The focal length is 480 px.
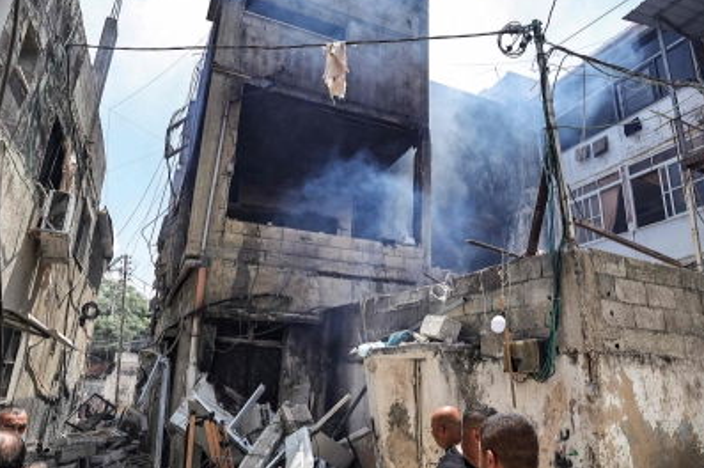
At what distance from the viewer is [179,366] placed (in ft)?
32.3

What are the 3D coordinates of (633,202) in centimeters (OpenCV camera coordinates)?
(889, -98, 1441)

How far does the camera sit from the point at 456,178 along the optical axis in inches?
793

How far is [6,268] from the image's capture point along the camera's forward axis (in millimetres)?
7567

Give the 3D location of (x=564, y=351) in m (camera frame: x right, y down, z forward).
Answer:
(1.97, 1.08, 4.27)

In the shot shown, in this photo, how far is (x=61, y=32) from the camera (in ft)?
29.3

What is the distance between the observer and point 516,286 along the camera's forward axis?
5025 mm

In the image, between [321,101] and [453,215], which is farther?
[453,215]

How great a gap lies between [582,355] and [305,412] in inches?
198

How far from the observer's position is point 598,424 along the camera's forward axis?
3976 millimetres

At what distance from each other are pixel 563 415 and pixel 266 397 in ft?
23.2

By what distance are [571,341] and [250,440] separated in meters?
5.92

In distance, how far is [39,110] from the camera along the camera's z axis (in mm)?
8299

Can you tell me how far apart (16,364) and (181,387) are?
3028 millimetres

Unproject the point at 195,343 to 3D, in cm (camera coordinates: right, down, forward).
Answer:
(-296, 210, 953)

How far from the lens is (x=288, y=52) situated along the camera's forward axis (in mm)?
11964

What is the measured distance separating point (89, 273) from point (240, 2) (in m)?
10.1

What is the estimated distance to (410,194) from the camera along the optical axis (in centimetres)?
1475

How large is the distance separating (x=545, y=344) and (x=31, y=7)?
317 inches

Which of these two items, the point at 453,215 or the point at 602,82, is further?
the point at 453,215

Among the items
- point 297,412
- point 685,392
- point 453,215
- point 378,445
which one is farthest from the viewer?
point 453,215

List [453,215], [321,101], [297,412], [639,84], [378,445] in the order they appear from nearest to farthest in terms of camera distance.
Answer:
[378,445] → [297,412] → [321,101] → [639,84] → [453,215]

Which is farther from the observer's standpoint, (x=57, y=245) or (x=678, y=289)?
(x=57, y=245)
